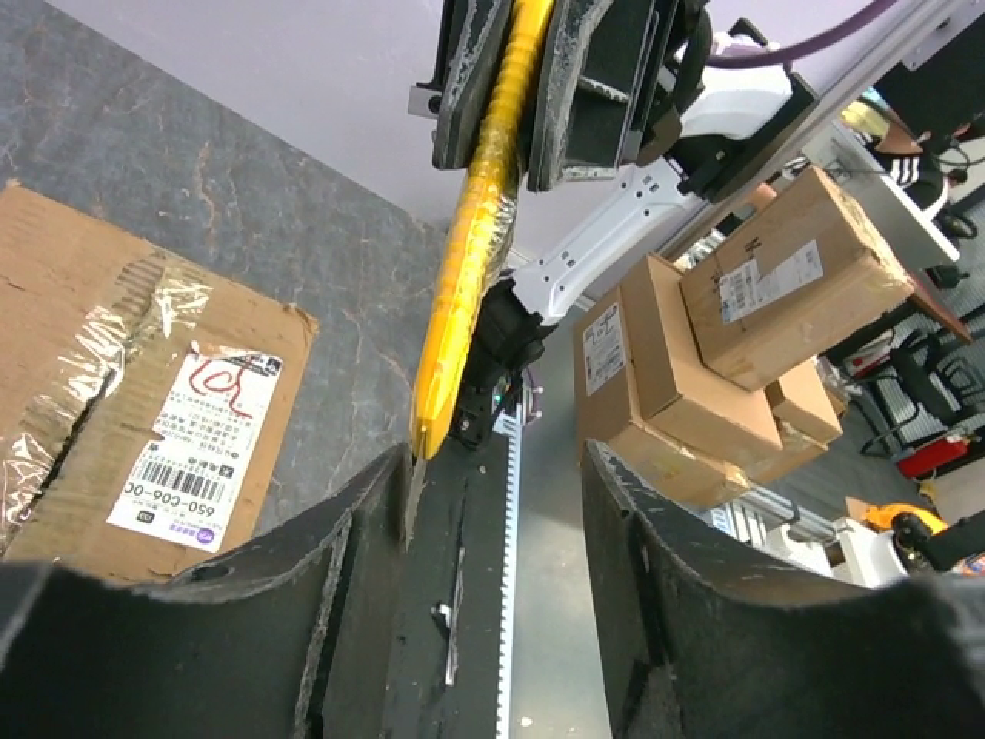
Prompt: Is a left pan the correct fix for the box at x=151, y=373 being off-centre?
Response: yes

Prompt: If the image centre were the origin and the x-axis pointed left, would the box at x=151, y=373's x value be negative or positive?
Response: positive

